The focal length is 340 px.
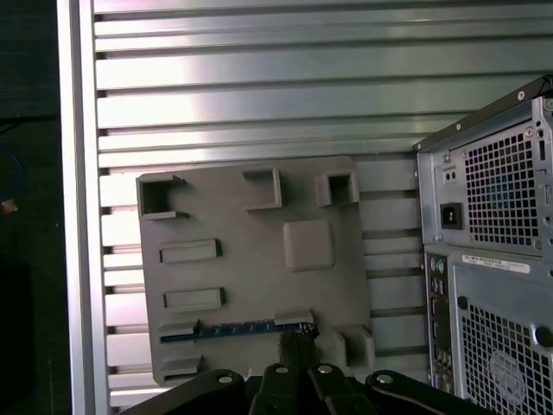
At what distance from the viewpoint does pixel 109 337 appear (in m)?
0.337

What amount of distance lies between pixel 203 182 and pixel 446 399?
0.282 m

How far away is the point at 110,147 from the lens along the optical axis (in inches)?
13.53

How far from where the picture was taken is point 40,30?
3.906ft

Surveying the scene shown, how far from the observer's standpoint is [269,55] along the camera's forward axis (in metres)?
0.351

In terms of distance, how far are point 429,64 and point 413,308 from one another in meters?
0.253

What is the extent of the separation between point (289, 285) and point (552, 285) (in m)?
0.207

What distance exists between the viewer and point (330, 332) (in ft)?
1.098

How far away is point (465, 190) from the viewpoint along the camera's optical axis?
0.940 feet

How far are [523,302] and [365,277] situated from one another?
0.147 m

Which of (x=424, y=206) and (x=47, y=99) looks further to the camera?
(x=47, y=99)

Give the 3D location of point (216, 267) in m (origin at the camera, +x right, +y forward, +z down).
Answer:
(-0.057, 0.335, 0.054)

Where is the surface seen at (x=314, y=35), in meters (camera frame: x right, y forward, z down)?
(0.041, 0.352, -0.183)

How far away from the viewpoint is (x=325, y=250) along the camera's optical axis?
0.655ft

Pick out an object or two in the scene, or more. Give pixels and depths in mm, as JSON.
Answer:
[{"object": "grey fixture block", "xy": [259, 277], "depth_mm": 335}]

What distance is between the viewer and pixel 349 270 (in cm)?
33.9
